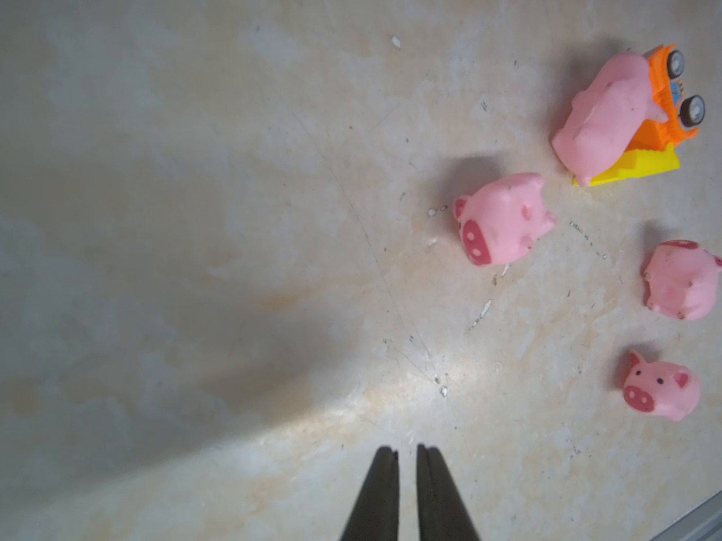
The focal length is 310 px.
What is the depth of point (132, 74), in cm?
9.4
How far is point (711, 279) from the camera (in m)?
0.17
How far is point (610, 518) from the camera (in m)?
0.20
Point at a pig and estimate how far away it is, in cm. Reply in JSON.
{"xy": [504, 217], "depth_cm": 11.7}
